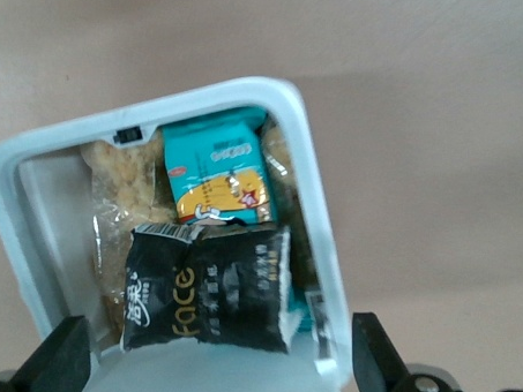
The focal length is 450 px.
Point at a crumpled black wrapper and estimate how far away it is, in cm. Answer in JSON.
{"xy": [208, 287], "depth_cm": 19.3}
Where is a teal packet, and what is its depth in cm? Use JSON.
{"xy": [218, 176], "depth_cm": 21.0}
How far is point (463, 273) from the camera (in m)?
0.304
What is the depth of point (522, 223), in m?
0.291
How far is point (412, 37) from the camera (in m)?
0.277
